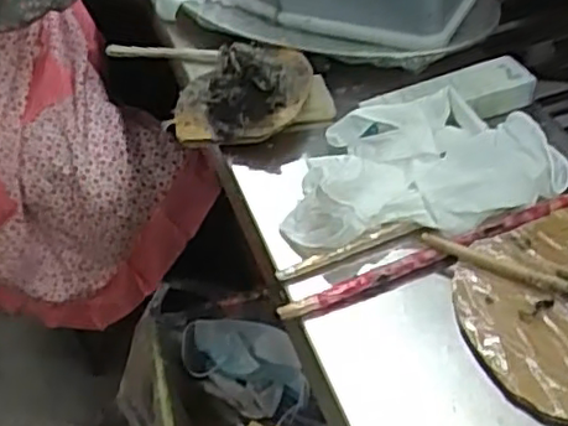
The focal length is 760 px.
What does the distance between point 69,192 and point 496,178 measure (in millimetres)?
586

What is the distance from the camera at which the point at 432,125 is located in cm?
55.6

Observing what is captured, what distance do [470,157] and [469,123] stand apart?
0.138 ft

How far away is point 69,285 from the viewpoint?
1063mm

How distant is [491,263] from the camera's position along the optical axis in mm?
467

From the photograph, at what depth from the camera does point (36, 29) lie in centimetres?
102.1

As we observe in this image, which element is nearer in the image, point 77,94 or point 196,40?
point 196,40

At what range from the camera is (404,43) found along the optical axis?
25.32 inches

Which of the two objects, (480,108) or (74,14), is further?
(74,14)

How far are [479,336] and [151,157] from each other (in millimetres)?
604

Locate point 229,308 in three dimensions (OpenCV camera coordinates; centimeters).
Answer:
(-6.7, 11.9, 94.3)

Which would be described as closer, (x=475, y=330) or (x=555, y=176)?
(x=475, y=330)

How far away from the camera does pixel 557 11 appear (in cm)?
84.8

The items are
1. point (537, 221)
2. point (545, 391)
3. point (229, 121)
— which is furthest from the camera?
point (229, 121)

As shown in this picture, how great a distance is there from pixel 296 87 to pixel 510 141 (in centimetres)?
16.8

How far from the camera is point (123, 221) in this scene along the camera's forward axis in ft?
3.134

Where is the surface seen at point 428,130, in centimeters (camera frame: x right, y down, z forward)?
(10.5, -6.0, 55.3)

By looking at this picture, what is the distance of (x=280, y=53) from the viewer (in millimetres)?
632

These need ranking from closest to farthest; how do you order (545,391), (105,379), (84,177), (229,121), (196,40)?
(545,391) < (229,121) < (196,40) < (84,177) < (105,379)

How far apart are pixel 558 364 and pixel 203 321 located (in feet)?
1.888

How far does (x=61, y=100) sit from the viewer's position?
982 millimetres

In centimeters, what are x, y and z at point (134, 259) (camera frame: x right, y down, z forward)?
(-19.9, 6.2, 101.1)

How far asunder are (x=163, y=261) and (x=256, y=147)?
18.31 inches
